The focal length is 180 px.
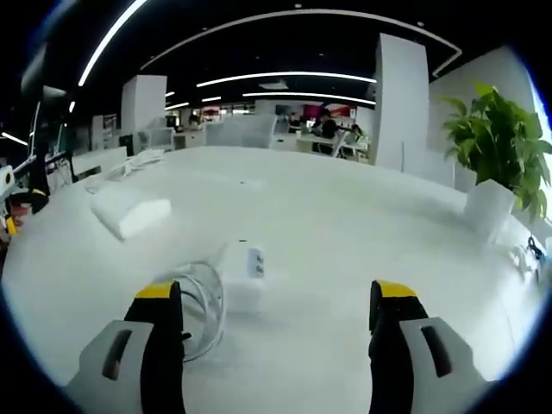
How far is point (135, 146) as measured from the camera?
3.06m

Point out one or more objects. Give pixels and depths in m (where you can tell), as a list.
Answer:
- cable (202, 302)
- white desk (362, 260): 0.176 m
- charger (245, 274): 0.110 m
- potted plant (496, 164)

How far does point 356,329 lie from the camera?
103mm

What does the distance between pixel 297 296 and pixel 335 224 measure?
0.446ft

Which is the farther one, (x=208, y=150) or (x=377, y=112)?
(x=377, y=112)

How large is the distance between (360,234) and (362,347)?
159 mm

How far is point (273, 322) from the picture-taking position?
0.368 ft

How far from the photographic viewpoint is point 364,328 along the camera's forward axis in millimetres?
103

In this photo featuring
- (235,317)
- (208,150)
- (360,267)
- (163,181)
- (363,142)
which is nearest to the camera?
(235,317)

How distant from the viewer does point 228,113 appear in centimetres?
451.4

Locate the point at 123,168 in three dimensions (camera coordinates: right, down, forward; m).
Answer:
(-0.503, -0.126, 0.438)

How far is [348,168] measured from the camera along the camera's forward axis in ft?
2.05

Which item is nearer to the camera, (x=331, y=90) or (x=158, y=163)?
(x=158, y=163)

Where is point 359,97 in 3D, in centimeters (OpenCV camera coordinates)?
(195.6, -257.3, 338.4)

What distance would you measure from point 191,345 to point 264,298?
0.07 meters

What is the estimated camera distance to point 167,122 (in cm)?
337.8

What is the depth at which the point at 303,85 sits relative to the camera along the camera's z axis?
12.357ft

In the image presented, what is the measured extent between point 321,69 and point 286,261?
4.49 meters
